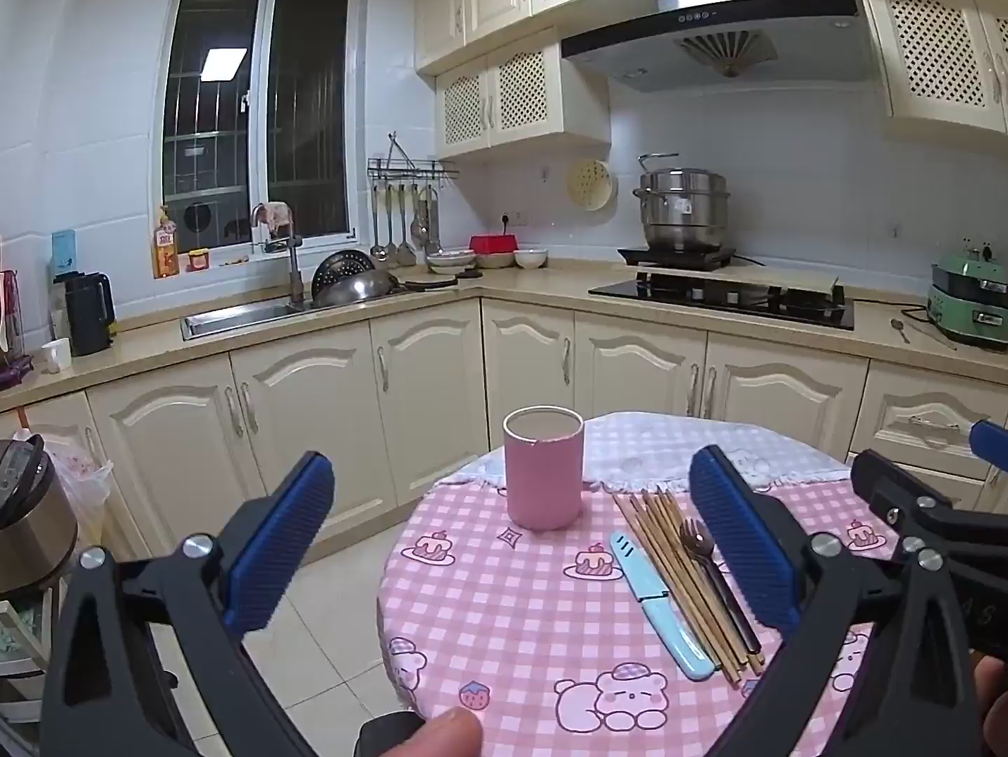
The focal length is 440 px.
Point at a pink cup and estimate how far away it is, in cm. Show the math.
Position in the image: (543, 497)
Edge pixels: (505, 468), (582, 468)
Span in the image = 582 - 505 = 77 px
Actual span ≈ 7.6 cm
Depth = focal length · actual span / span in the image = 440 · 7.6 / 77 = 43.4 cm
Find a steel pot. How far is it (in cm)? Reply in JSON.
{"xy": [684, 203], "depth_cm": 113.7}
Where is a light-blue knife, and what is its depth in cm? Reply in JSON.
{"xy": [648, 588], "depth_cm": 31.6}
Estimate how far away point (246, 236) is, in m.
1.476
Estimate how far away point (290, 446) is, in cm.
108.7
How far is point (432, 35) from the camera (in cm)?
162.7
